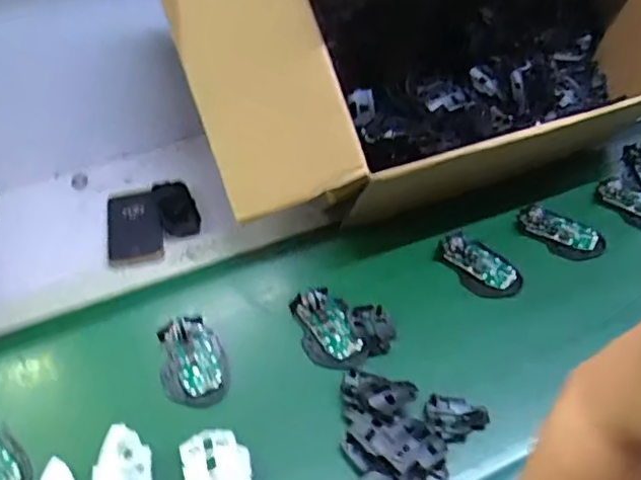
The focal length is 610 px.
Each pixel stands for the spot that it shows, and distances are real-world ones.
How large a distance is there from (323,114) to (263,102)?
82 millimetres

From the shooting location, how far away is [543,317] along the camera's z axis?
2.720ft

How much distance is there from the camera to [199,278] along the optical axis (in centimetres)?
78.6

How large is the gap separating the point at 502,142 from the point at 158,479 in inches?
20.87

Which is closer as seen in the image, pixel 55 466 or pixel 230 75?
pixel 55 466

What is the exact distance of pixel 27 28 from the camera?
837 millimetres

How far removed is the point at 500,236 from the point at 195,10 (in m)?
0.485

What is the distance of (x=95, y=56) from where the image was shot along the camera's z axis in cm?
89.6

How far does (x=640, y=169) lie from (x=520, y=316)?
0.300 meters

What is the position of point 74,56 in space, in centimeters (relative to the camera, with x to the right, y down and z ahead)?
(-36.3, -27.1, 88.7)

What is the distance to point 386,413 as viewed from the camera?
0.627 metres

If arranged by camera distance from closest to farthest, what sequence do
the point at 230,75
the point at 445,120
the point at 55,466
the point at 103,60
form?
the point at 55,466 → the point at 230,75 → the point at 445,120 → the point at 103,60

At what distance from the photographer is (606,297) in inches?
32.75

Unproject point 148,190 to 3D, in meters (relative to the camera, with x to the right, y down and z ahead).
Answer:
(-0.252, -0.072, 0.885)

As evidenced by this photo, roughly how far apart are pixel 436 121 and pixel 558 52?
0.766 feet

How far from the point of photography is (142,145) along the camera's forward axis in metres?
0.959

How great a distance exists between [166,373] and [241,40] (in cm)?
40.0

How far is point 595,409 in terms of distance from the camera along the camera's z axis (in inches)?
15.62

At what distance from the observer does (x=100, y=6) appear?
861mm

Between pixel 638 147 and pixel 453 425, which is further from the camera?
pixel 638 147

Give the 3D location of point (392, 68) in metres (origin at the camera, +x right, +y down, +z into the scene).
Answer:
(0.102, -0.246, 0.872)

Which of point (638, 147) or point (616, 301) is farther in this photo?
point (638, 147)

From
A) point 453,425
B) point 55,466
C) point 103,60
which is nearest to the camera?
point 55,466
